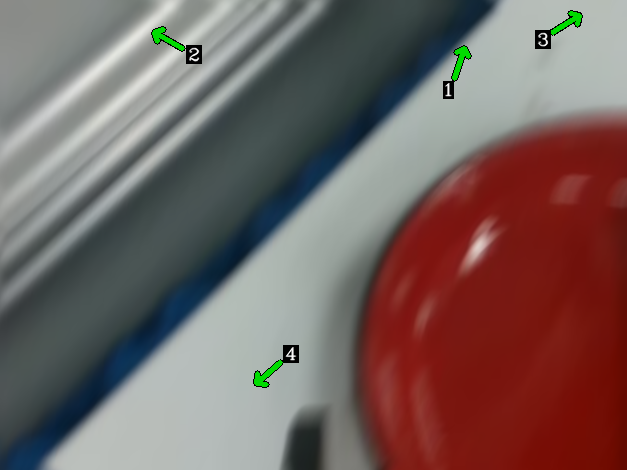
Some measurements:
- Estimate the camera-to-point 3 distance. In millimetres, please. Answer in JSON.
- {"value_mm": 492}
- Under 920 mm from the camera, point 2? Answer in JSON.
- {"value": true}
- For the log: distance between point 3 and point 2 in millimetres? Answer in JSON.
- {"value_mm": 225}
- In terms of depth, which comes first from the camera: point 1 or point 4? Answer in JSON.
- {"value": "point 4"}
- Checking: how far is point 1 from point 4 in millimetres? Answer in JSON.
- {"value_mm": 212}
